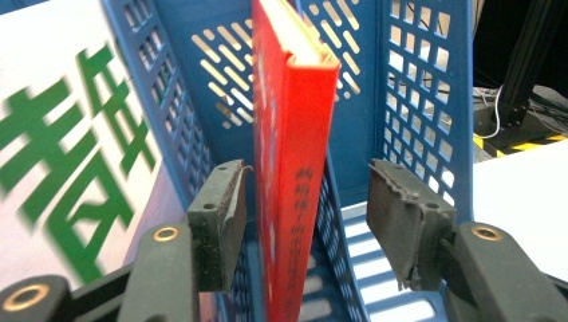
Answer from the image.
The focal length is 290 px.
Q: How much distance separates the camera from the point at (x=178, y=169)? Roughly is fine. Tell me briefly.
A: The point at (x=178, y=169) sits 16 cm from the camera.
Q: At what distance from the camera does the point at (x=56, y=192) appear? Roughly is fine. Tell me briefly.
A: The z-distance from the camera to the point at (x=56, y=192) is 8 cm.
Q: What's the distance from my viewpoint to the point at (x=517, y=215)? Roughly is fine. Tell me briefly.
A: The point at (x=517, y=215) appears at a camera distance of 30 cm.
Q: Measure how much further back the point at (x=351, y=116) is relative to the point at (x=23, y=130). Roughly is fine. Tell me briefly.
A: The range offset of the point at (x=351, y=116) beyond the point at (x=23, y=130) is 21 cm.
